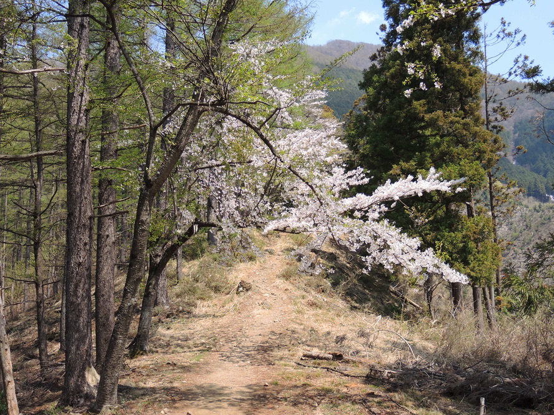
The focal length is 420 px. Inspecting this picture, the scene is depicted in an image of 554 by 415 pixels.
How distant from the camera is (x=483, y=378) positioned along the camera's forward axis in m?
5.92

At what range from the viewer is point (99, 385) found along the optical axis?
539cm

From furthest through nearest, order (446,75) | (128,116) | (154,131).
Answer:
(446,75) > (128,116) > (154,131)

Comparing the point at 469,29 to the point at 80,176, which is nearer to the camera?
the point at 80,176

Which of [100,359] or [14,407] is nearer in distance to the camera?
[14,407]

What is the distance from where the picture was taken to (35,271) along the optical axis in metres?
10.5

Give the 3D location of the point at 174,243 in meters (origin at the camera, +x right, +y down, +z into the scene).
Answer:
(-1.51, 0.53, 6.33)

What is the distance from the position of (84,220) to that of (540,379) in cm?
707

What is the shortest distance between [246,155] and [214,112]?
0.85 m

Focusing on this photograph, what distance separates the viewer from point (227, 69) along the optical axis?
506cm

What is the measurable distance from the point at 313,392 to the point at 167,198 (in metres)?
4.09

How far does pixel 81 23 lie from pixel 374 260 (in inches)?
270

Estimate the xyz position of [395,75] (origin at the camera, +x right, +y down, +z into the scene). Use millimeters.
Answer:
(4100, -4589, 14384)

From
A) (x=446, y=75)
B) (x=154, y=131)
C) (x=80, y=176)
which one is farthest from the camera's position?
(x=446, y=75)

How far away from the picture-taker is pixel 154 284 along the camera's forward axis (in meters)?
6.73

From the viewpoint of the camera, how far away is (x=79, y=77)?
244 inches

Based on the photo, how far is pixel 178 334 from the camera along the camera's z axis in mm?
10460

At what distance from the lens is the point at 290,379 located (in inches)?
278

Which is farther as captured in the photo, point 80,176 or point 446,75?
point 446,75

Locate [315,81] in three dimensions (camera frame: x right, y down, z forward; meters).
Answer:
(0.65, -2.10, 6.98)

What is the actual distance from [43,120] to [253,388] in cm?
871

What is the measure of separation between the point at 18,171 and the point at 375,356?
40.1 feet

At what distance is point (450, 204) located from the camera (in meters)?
13.0
